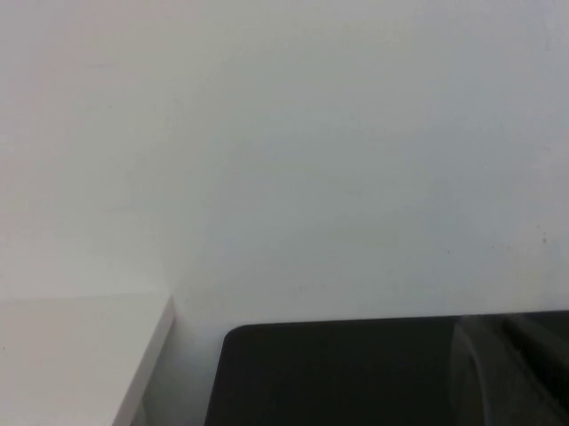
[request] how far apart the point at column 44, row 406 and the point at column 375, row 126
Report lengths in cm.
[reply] 46.8
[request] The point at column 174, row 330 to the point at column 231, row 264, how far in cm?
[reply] 13.7
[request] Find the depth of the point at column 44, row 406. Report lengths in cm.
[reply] 55.4
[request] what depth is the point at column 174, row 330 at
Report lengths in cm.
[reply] 76.5
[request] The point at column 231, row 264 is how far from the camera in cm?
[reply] 72.0
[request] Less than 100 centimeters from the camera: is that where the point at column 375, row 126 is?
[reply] Yep
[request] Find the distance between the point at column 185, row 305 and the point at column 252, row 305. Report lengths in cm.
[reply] 9.4
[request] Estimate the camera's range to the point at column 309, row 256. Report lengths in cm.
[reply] 71.1
